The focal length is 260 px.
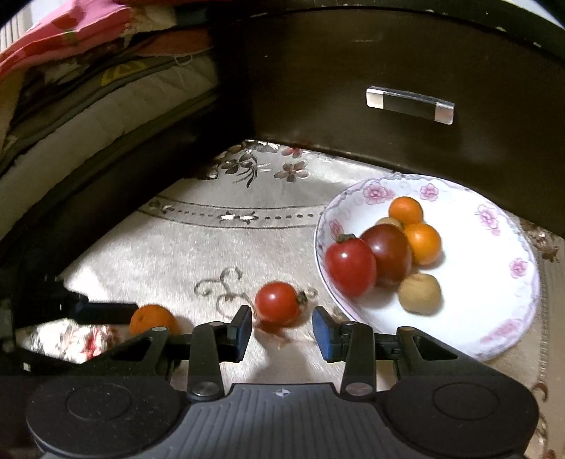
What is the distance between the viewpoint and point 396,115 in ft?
0.749

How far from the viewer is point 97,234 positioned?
25.4 cm

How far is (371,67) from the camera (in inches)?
8.15

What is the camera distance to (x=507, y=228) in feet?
0.529

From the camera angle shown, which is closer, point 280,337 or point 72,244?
point 280,337

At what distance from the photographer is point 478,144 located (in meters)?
0.191

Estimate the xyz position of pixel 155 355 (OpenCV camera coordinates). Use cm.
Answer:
(-3.7, 3.1, 6.4)

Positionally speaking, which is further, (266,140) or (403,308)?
(266,140)

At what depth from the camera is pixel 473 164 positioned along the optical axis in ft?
0.682

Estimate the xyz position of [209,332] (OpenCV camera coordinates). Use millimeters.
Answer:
(-26, 29, 86)

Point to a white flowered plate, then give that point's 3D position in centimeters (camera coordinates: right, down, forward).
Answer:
[487, 282], at (15.6, 2.6, 15.5)

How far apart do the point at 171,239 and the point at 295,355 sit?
16.5cm

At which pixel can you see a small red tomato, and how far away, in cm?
(278, 303), 16.0 cm

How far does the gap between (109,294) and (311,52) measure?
12.64 inches

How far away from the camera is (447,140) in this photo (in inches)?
8.29

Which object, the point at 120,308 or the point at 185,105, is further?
the point at 185,105

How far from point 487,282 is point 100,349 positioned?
305mm

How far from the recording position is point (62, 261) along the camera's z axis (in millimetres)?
220

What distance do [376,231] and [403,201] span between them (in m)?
0.057
